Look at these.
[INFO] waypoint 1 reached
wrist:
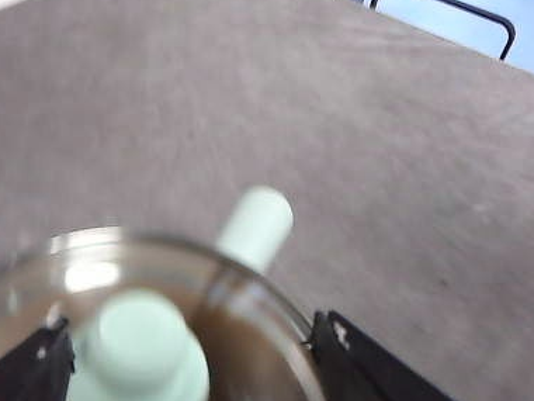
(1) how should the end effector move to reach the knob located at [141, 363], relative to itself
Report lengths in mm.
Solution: left: 17 millimeters; down: 47 millimeters; forward: 56 millimeters
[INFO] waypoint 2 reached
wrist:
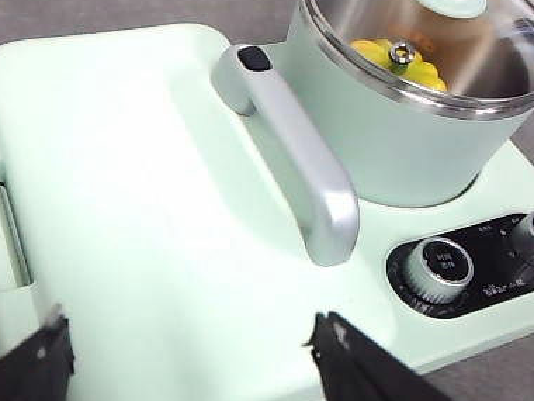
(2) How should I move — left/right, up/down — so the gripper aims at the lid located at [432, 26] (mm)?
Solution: right: 141 millimeters; up: 24 millimeters
